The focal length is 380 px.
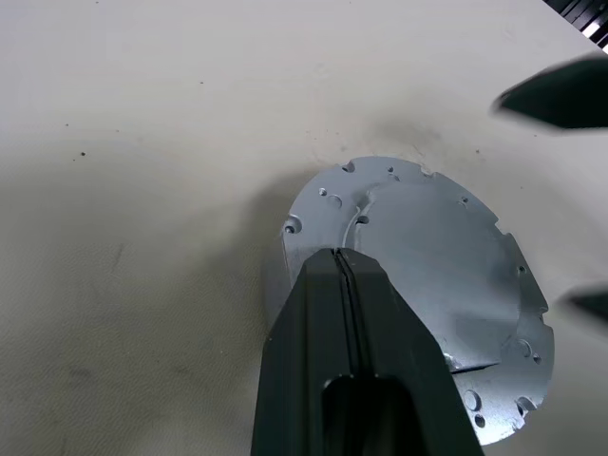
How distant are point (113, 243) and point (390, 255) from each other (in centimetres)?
8.8

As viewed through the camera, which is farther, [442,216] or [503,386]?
[442,216]

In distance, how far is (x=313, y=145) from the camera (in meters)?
0.180

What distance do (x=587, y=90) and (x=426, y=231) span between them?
7.5 cm

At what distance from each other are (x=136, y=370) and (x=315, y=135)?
5.04 inches

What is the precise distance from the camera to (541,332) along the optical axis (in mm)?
117

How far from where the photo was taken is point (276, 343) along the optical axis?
6.4 cm

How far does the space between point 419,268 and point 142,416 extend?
0.089 meters

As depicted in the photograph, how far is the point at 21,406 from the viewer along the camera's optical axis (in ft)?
0.308

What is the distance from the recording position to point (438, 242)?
0.120 meters

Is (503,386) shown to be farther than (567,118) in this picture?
No

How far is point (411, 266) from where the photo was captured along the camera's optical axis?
11.2 cm

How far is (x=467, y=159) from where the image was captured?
22.0 cm

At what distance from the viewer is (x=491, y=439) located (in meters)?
0.094

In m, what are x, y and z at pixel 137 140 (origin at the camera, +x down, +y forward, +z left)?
(-0.033, 0.144, 0.062)

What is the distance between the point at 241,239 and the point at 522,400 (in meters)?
0.101

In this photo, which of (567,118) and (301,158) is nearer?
(567,118)

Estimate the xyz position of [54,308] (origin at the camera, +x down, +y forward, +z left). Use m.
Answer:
(0.024, 0.107, 0.071)

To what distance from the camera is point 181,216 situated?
13.5cm

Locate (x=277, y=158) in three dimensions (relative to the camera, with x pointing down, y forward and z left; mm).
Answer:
(-30, 166, 10)

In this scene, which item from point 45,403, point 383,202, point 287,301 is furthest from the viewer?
point 383,202

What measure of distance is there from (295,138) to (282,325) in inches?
4.91

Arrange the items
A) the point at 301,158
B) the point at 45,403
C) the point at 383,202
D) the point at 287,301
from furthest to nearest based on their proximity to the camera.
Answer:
the point at 301,158 → the point at 383,202 → the point at 45,403 → the point at 287,301
